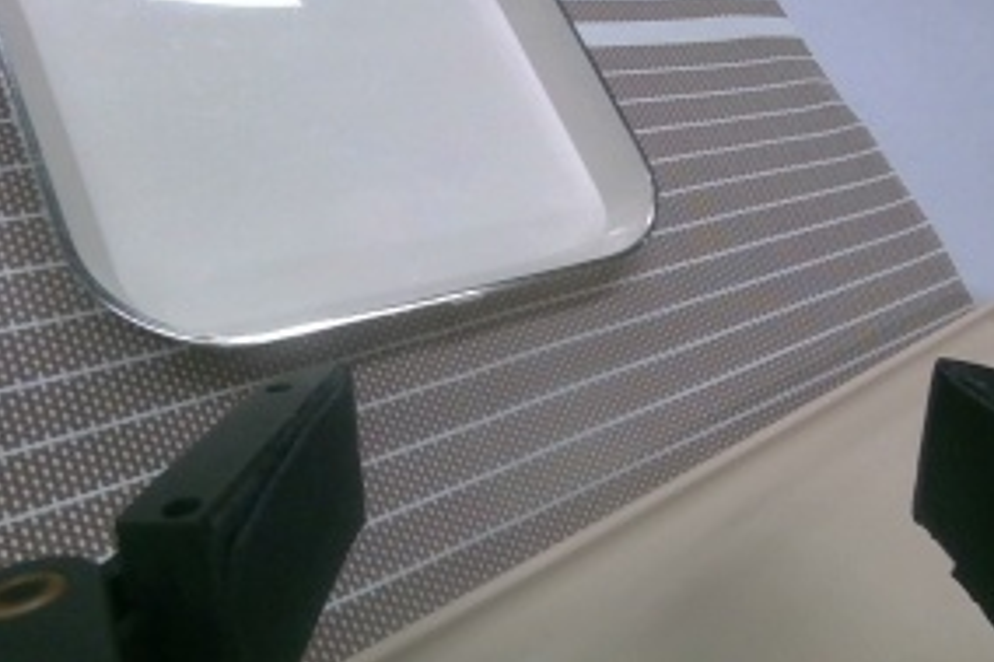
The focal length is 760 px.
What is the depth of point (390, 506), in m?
0.17
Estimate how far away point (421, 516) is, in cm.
17.0
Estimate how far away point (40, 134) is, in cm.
16.7
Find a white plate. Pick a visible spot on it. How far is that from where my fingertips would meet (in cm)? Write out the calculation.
Where the fingertips would meet: at (632, 407), depth ≈ 11.4 cm
White plate: at (337, 148), depth ≈ 20.1 cm
Forward = object depth - fingertip depth = 20.1 - 11.4 = 8.7 cm
Right of the fingertips ≈ -7.1 cm
Down from the fingertips ≈ -6.3 cm
Total distance = √(forward² + right² + down²) = √(8.7² + (-7.1)² + (-6.3)²) = 12.9 cm
